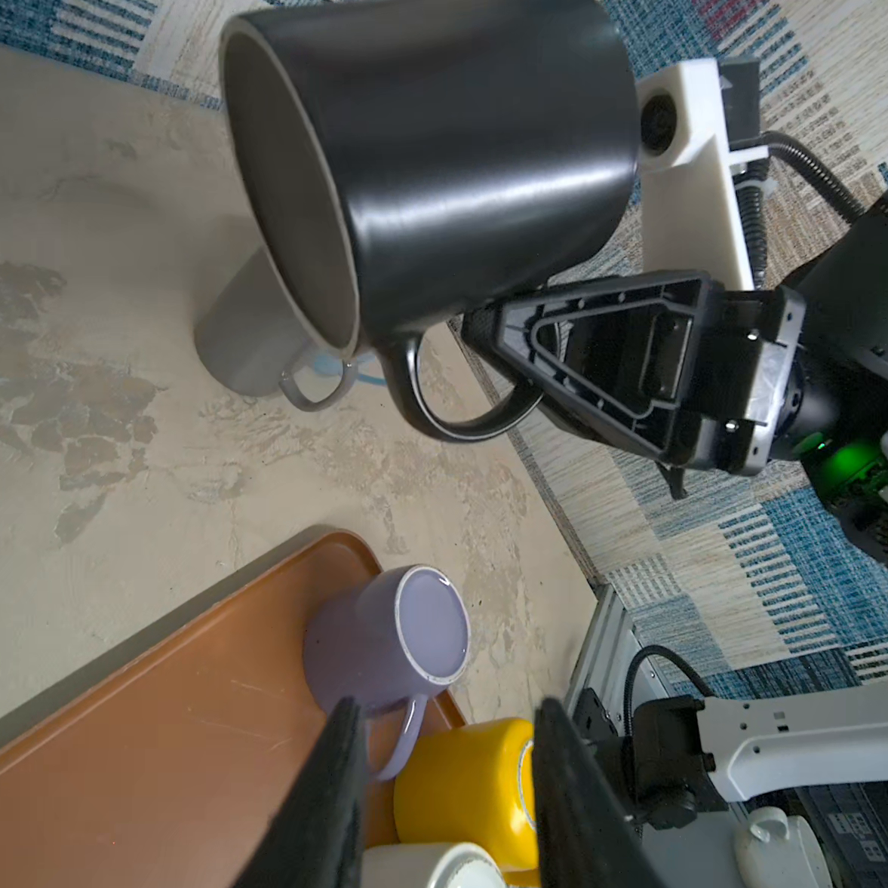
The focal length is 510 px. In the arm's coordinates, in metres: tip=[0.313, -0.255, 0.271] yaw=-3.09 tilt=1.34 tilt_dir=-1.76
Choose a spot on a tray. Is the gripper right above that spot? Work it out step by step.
Tray: at (126, 806)
Going straight down, the gripper lands at: (38, 870)
Gap right in the picture ≈ 0.025 m
Gap up in the picture ≈ 0.025 m
Picture right, in the arm's axes = (cos(yaw), sin(yaw)) = (cos(-3.09), sin(-3.09)) = (-0.999, -0.052)
Picture up, in the arm's axes = (-sin(yaw), cos(yaw)) = (0.052, -0.999)
Move = gap right × picture right + gap up × picture up = 0.025 × (-0.999, -0.052) + 0.025 × (0.052, -0.999) = (-0.024, -0.026) m
Target = tip + move = (0.313, -0.255) + (-0.024, -0.026) = (0.289, -0.281) m
Distance to move = √((-0.024)² + (-0.026)²) = 0.035 m
Lined up (within 0.02 m)? 0.035 ≥ 0.02, so no
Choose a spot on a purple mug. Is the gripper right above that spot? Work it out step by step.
Purple mug: at (387, 636)
Going straight down, the gripper lands at: (38, 870)
Gap right in the picture ≈ 0.114 m
Gap up in the picture ≈ 0.107 m
Picture right, in the arm's axes = (cos(yaw), sin(yaw)) = (cos(-3.09), sin(-3.09)) = (-0.999, -0.052)
Picture up, in the arm's axes = (-sin(yaw), cos(yaw)) = (0.052, -0.999)
Move = gap right × picture right + gap up × picture up = 0.114 × (-0.999, -0.052) + 0.107 × (0.052, -0.999) = (-0.108, -0.113) m
Target = tip + move = (0.313, -0.255) + (-0.108, -0.113) = (0.205, -0.368) m
Distance to move = √((-0.108)² + (-0.113)²) = 0.156 m
Lined up (within 0.02 m)? 0.156 ≥ 0.02, so no
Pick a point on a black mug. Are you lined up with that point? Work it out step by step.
Black mug: at (432, 127)
Going straight down, the gripper lands at: (38, 870)
Gap right in the picture ≈ -0.051 m (measured in the arm's xy plane; from this camera angle, the point appears right of the landing spot)
Gap up in the picture ≈ 0.102 m
Picture right, in the arm's axes = (cos(yaw), sin(yaw)) = (cos(-3.09), sin(-3.09)) = (-0.999, -0.052)
Picture up, in the arm's axes = (-sin(yaw), cos(yaw)) = (0.052, -0.999)
Move = gap right × picture right + gap up × picture up = -0.051 × (-0.999, -0.052) + 0.102 × (0.052, -0.999) = (0.056, -0.099) m
Target = tip + move = (0.313, -0.255) + (0.056, -0.099) = (0.369, -0.354) m
Distance to move = √(0.056² + (-0.099)²) = 0.114 m
Lined up (within 0.02 m)? 0.114 ≥ 0.02, so no
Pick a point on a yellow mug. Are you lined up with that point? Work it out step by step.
Yellow mug: at (462, 784)
Going straight down, the gripper lands at: (38, 870)
Gap right in the picture ≈ 0.200 m
Gap up in the picture ≈ 0.049 m
Picture right, in the arm's axes = (cos(yaw), sin(yaw)) = (cos(-3.09), sin(-3.09)) = (-0.999, -0.052)
Picture up, in the arm's axes = (-sin(yaw), cos(yaw)) = (0.052, -0.999)
Move = gap right × picture right + gap up × picture up = 0.200 × (-0.999, -0.052) + 0.049 × (0.052, -0.999) = (-0.197, -0.059) m
Target = tip + move = (0.313, -0.255) + (-0.197, -0.059) = (0.116, -0.314) m
Distance to move = √((-0.197)² + (-0.059)²) = 0.206 m
Lined up (within 0.02 m)? 0.206 ≥ 0.02, so no
